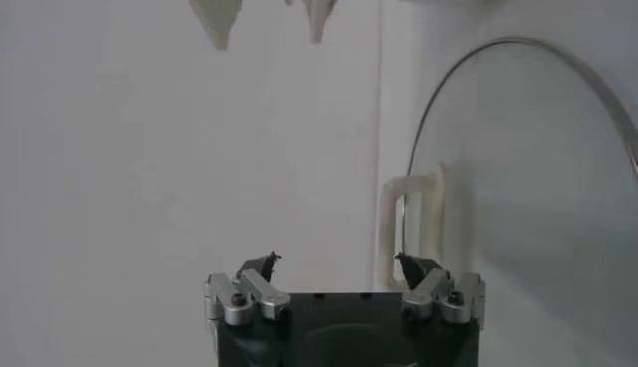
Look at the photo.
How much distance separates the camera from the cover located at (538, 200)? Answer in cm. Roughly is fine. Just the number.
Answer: 19
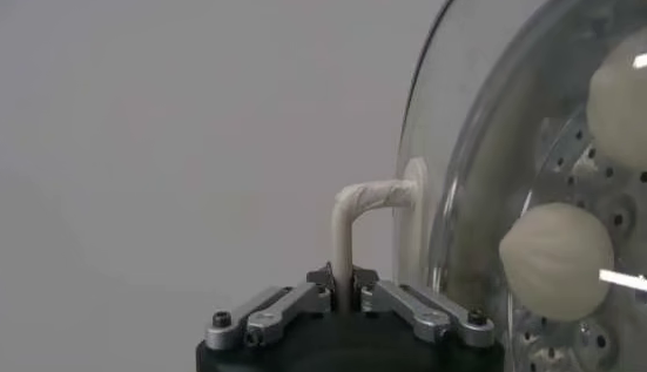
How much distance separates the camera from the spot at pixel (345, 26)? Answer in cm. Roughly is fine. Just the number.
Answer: 56
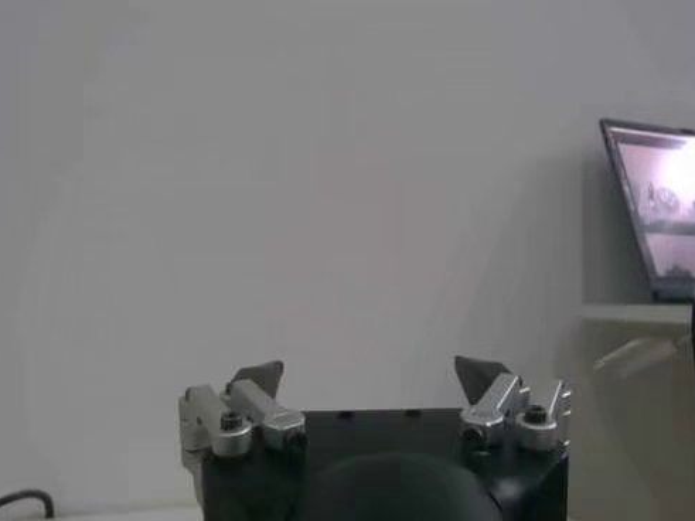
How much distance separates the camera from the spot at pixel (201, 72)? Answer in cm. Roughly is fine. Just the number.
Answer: 56
